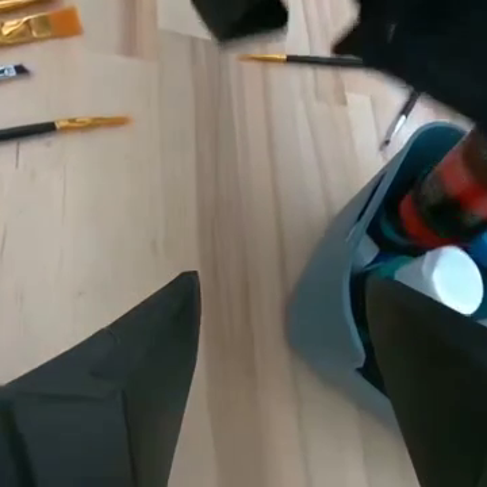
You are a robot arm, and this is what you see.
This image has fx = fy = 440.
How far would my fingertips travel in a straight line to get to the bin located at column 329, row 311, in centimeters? 8.0cm
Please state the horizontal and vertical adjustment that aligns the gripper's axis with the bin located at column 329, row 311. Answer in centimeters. right 2.2cm / down 3.6cm
